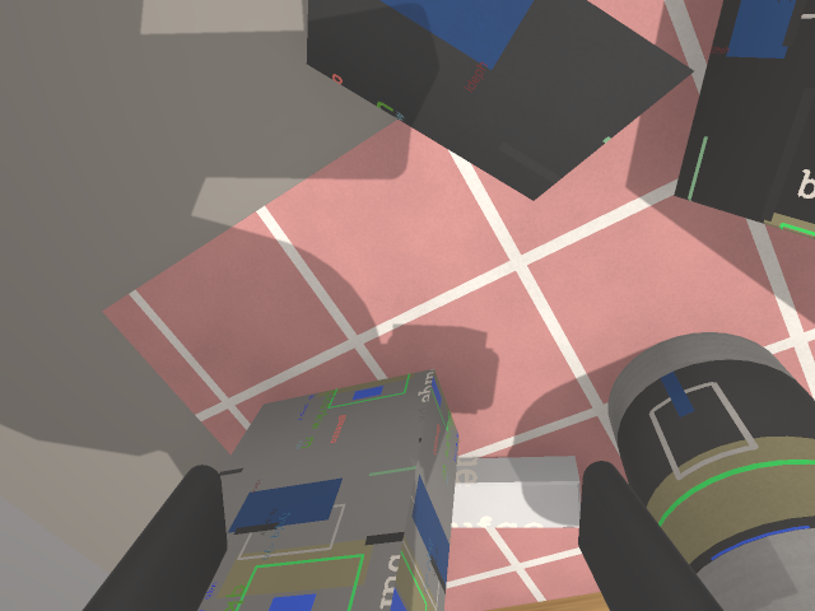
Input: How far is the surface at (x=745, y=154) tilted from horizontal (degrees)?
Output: about 59°
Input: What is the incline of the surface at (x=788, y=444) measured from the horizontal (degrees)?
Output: about 90°
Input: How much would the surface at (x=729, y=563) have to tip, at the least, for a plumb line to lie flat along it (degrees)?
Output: about 0°
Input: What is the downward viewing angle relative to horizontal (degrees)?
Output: about 62°
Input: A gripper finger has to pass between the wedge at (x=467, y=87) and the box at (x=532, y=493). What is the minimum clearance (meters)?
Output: about 0.090 m
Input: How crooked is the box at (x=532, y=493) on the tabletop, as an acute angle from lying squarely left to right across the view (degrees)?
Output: about 10°
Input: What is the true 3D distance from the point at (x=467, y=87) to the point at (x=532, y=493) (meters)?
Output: about 0.127 m
